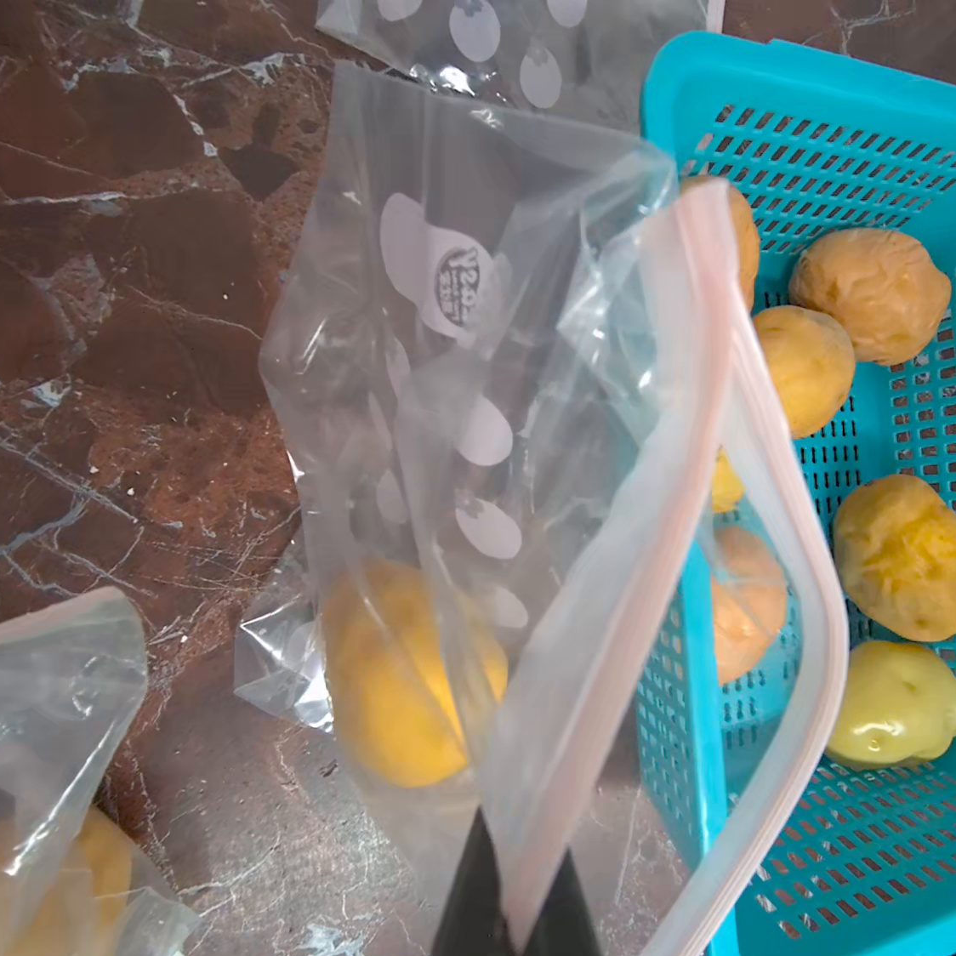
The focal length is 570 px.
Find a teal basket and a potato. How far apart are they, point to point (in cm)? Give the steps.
Teal basket: pixel (915, 856), depth ≈ 27.7 cm
Potato: pixel (870, 278), depth ≈ 30.9 cm
Gap in the image plane ≈ 27.5 cm
Depth gap = 30.9 − 27.7 = 3.2 cm
Straight-line distance = √(gap in the image plane² + depth gap²) = √(27.5² + 3.2²) = 27.7 cm
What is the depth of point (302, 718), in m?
0.257
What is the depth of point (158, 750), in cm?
23.8
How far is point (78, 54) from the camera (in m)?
0.238
